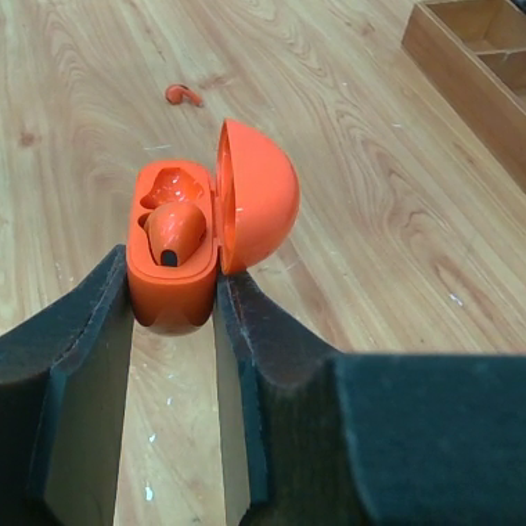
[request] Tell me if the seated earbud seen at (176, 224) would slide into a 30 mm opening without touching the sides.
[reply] Yes
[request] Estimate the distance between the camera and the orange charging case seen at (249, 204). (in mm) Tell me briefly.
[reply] About 112 mm.
